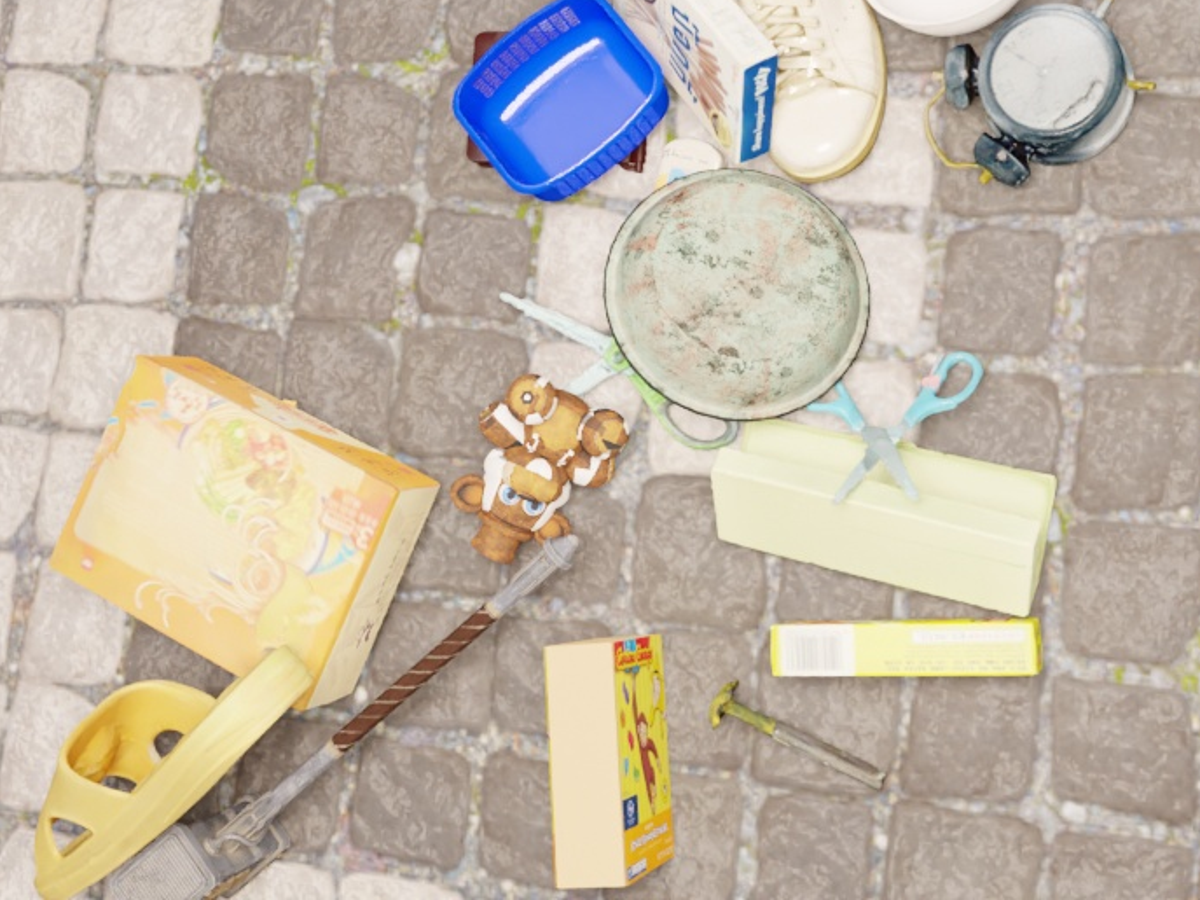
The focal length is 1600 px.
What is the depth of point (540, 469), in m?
0.92
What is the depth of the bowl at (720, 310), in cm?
92.1
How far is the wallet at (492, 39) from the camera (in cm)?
101.4
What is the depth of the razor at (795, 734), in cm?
90.8
